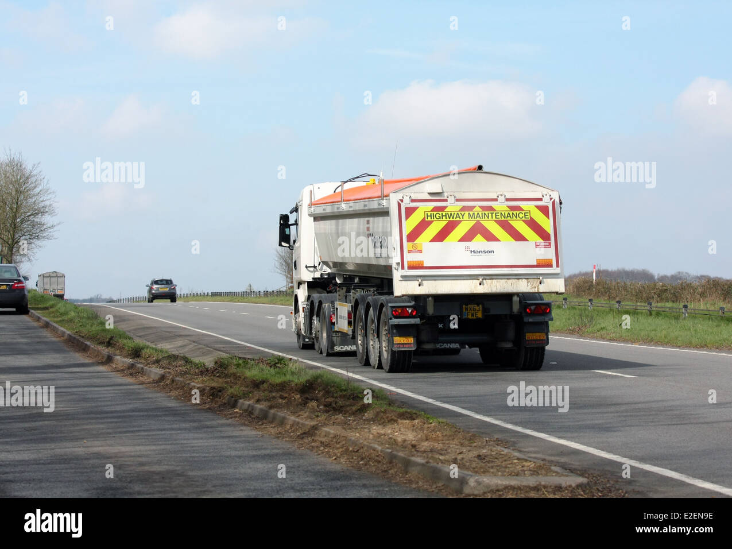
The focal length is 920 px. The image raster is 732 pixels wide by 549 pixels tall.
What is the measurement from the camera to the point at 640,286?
4131 centimetres

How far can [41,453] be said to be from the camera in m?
8.65

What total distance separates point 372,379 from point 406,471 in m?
7.39

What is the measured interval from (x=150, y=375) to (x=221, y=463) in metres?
7.38

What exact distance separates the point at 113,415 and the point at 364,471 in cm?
440

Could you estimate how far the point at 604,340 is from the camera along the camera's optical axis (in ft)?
81.0

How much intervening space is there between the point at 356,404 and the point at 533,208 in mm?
6507

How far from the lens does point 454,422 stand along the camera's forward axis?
10.5m

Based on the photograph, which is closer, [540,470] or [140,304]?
[540,470]

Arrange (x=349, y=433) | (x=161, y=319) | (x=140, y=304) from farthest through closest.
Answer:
(x=140, y=304) > (x=161, y=319) > (x=349, y=433)

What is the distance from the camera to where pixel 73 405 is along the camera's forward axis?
39.4ft

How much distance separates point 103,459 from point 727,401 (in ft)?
26.8

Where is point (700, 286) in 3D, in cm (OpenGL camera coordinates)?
(1390, -49, -3821)

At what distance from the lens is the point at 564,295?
156 ft

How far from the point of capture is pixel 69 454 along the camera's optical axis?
8.60 m

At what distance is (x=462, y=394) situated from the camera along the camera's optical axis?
1315 cm

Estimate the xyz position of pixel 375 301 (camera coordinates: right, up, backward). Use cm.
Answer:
(17, -49, -1677)

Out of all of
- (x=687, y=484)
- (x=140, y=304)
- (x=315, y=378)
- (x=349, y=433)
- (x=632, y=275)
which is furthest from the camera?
(x=140, y=304)

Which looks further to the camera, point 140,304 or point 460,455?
point 140,304

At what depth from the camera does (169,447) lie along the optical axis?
900 cm

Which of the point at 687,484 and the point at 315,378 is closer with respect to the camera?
the point at 687,484

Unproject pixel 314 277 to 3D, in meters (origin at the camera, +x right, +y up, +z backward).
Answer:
(-1.21, -0.07, -21.58)

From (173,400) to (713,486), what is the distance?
771cm
